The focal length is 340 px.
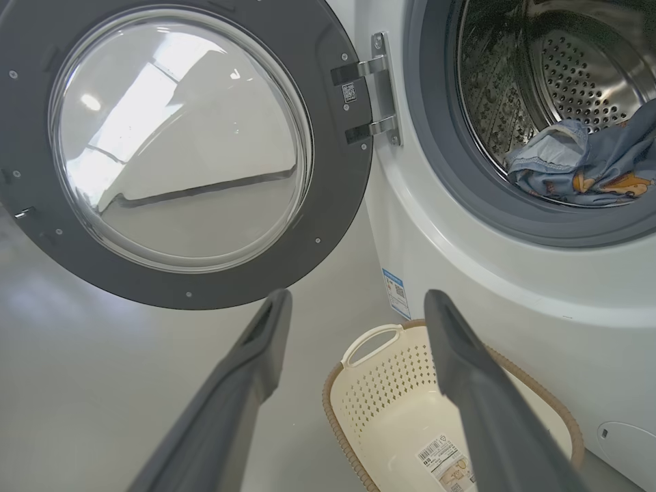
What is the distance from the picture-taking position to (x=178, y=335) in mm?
809

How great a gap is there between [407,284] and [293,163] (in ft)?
0.998

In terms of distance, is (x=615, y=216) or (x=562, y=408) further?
(x=562, y=408)

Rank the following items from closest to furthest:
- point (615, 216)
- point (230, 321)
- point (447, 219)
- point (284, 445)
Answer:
point (615, 216) < point (447, 219) < point (284, 445) < point (230, 321)

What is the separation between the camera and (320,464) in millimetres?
473

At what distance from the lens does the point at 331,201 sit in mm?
459

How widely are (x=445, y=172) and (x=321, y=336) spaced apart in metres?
0.435

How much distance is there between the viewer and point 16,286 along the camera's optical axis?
1.294 meters

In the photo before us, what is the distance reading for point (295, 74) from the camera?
37.7 centimetres

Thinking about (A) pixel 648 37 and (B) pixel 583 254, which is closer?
(B) pixel 583 254

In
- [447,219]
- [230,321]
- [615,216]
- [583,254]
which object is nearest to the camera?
[615,216]

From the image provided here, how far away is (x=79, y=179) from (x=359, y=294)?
56.5 cm

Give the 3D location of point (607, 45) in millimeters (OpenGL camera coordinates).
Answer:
(404, 291, -440)

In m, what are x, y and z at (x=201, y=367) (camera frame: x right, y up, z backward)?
(-0.259, -0.252, -0.699)

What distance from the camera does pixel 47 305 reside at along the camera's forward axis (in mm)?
1101

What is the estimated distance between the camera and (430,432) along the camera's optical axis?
46.8 centimetres

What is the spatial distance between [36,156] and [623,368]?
0.622 m

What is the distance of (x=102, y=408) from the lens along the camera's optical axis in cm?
67.6

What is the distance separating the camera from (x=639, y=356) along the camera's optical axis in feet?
0.874

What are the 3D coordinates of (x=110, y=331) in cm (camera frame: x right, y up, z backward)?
(-56.9, -22.4, -89.5)

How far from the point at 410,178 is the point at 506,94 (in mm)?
229

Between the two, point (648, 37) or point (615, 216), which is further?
point (648, 37)

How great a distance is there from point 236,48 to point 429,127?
0.759ft
